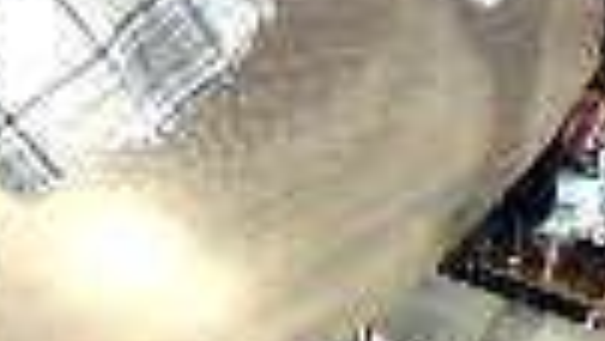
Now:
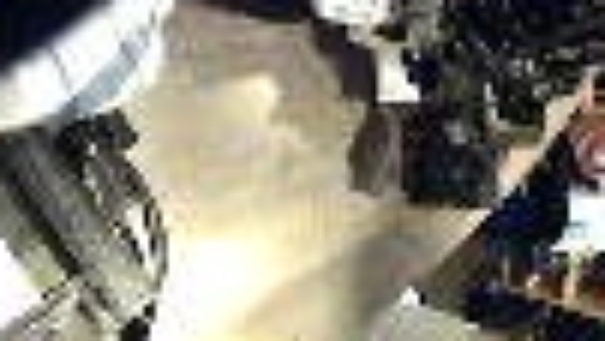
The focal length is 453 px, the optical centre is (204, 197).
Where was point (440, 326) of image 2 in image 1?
[468, 293]
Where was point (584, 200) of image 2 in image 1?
[571, 182]
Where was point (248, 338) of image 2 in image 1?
[316, 295]
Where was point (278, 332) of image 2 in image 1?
[342, 288]
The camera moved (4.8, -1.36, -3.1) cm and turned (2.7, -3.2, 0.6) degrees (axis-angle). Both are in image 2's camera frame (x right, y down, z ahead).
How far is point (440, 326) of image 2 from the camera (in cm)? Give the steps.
Same point in image 1: (468, 293)
Lens distortion: too large to triangulate
Estimated depth ≈ 40.5 cm
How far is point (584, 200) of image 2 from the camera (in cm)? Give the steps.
Same point in image 1: (571, 182)
Lens distortion: too large to triangulate
Estimated depth ≈ 118.3 cm
